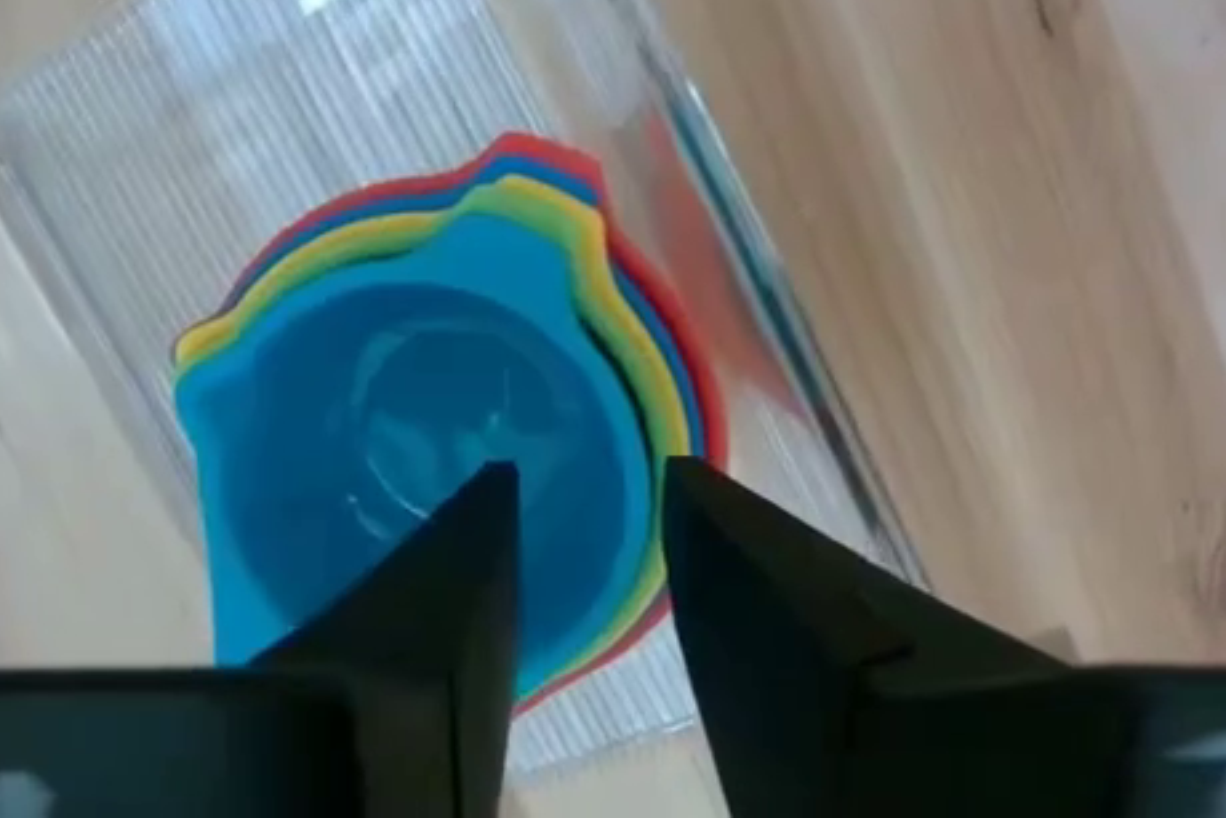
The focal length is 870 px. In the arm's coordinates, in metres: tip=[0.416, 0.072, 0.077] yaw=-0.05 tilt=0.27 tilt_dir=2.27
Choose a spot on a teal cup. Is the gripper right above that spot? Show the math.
Teal cup: pixel (369, 435)
Spot straight below the gripper: (594, 479)
Error right in the image ≈ -0.033 m
Error up in the image ≈ 0.003 m
Image right, in the arm's axes = (cos(yaw), sin(yaw)) = (cos(-0.05), sin(-0.05)) = (0.999, -0.050)
Image up, in the arm's axes = (-sin(yaw), cos(yaw)) = (0.050, 0.999)
Move = error right × image right + error up × image up = -0.033 × (0.999, -0.050) + 0.003 × (0.050, 0.999) = (-0.033, 0.005) m
Target = tip + move = (0.416, 0.072) + (-0.033, 0.005) = (0.383, 0.077) m
Length of the move = √((-0.033)² + 0.005²) = 0.033 m
Lined up (within 0.02 m)? 0.033 ≥ 0.02, so no
